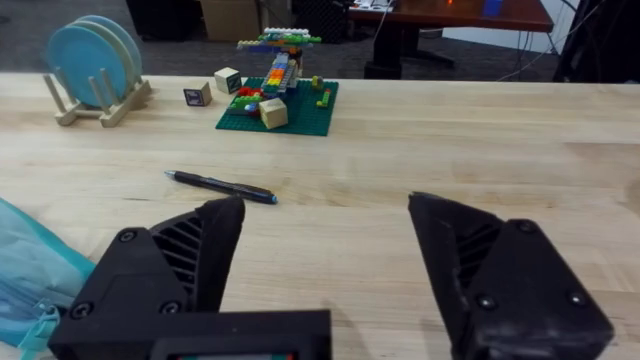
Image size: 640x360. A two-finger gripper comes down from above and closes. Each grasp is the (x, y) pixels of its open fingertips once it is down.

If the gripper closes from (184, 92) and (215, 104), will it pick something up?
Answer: Yes

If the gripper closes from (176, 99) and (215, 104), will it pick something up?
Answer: Yes

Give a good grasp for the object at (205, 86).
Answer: [[181, 101], [217, 96]]

